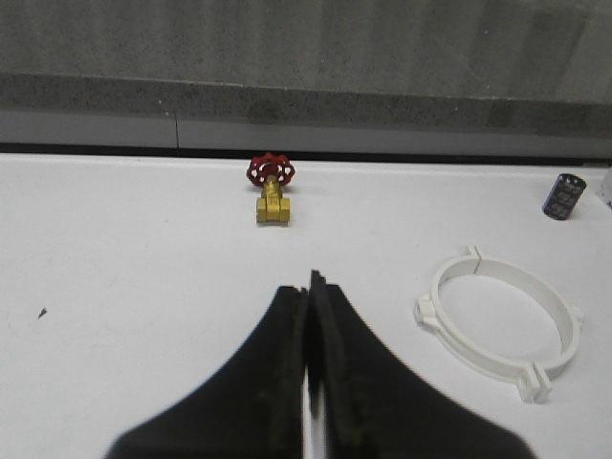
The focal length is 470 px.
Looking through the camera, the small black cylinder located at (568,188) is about 52.0 centimeters away.
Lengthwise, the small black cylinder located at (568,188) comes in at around 5.2 centimeters.
